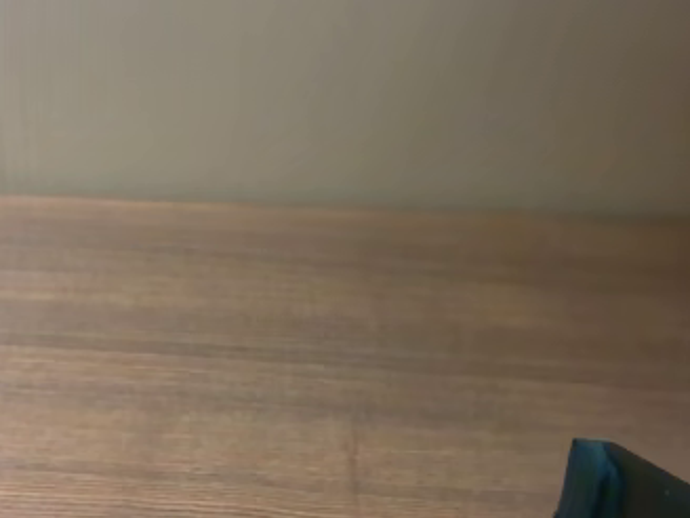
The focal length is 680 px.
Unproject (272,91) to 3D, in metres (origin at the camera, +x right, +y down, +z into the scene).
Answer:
(-0.064, -0.147, 0.590)

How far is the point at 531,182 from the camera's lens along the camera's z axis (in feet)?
2.159

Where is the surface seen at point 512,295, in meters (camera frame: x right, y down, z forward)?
(0.120, 0.026, 0.521)

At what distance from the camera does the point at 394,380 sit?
0.419 m

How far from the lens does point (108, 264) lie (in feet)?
1.640

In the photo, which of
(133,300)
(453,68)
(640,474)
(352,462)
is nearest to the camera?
(640,474)

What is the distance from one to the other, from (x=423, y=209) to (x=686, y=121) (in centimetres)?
24.3

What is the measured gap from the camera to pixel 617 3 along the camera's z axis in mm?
590

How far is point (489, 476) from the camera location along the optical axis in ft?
1.182

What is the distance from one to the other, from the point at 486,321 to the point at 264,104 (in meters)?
0.267

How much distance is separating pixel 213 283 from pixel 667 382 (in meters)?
0.299

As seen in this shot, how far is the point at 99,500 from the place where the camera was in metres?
0.312

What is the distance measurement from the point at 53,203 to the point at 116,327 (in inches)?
8.29

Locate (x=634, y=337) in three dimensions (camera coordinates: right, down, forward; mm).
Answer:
(191, 52, 490)

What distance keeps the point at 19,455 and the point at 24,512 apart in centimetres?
3.6

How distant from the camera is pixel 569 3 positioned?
1.920 feet

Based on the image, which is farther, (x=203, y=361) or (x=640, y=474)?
(x=203, y=361)

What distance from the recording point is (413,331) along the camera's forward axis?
1.534 ft

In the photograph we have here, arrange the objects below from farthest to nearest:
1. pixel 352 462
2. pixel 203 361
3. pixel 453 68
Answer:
pixel 453 68, pixel 203 361, pixel 352 462

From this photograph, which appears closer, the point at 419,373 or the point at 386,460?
the point at 386,460

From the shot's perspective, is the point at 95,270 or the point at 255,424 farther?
the point at 95,270

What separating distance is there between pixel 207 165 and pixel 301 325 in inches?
8.86

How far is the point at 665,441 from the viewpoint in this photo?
40.0 cm
